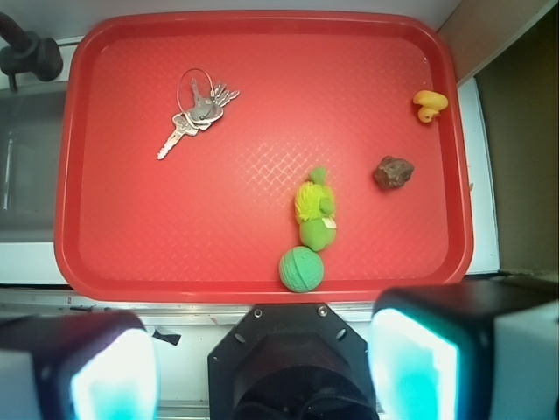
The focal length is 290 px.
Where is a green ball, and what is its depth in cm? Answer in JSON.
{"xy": [300, 269], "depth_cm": 25.1}
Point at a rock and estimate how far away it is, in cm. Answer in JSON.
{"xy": [394, 172], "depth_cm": 26.5}
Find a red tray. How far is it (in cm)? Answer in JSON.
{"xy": [96, 157], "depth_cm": 29.2}
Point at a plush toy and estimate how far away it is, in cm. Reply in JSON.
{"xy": [315, 211], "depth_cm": 25.5}
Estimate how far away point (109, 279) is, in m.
0.280
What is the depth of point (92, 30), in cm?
30.1
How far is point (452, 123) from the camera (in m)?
0.289
